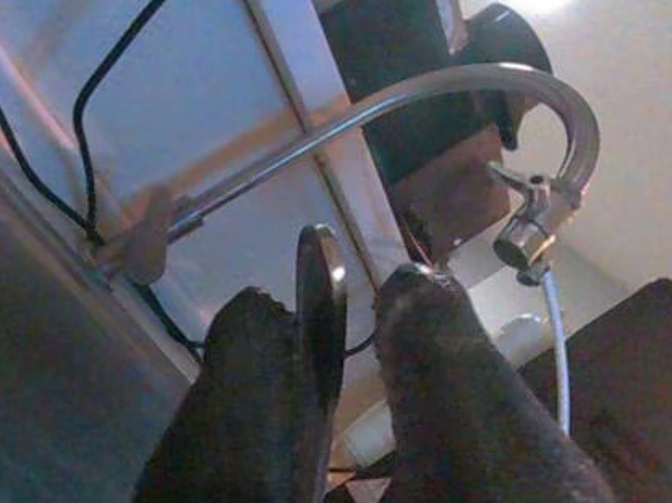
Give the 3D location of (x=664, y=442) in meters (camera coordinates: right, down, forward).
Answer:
(0.285, 0.167, 0.589)

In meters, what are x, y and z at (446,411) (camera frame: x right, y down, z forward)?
(0.011, 0.017, 0.070)

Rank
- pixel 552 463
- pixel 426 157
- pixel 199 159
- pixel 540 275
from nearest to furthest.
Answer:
pixel 552 463
pixel 540 275
pixel 199 159
pixel 426 157

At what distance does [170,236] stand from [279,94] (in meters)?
0.14

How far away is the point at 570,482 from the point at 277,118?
0.48 m

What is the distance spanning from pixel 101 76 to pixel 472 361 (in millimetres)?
361

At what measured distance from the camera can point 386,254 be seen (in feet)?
2.09

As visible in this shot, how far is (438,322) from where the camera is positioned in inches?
3.25

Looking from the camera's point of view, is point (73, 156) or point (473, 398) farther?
point (73, 156)

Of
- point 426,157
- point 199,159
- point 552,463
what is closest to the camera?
point 552,463

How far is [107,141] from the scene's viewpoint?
47.2 centimetres

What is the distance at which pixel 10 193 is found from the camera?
0.39 m

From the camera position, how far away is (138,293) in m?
0.54

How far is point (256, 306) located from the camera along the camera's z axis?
0.283ft

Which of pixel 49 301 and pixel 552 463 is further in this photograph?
pixel 49 301

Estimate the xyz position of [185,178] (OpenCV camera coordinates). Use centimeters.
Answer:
(-11.9, -5.7, 51.2)

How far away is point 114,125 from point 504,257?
0.29 m

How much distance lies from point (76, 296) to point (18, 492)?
175 mm

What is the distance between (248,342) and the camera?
78 millimetres

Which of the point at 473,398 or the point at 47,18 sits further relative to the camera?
the point at 47,18

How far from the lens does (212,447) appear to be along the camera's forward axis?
0.206 ft

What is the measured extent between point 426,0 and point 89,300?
1.387 ft

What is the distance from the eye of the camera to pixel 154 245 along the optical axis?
44.1cm
